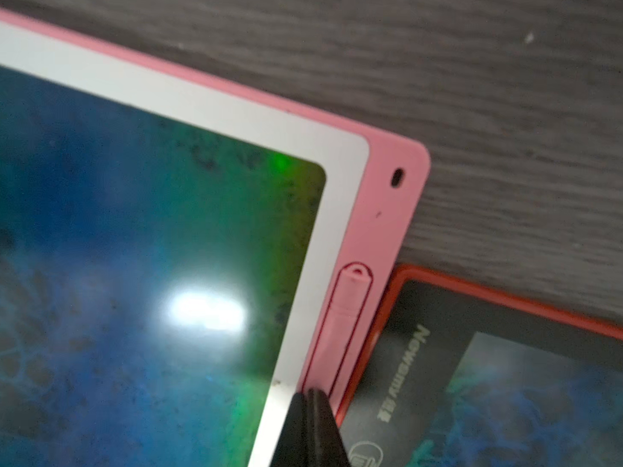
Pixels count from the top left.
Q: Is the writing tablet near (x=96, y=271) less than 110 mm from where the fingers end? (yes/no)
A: Yes
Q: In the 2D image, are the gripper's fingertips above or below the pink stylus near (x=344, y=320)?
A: Below
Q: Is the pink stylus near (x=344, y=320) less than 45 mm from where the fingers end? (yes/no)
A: Yes
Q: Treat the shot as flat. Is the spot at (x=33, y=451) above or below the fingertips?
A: Below
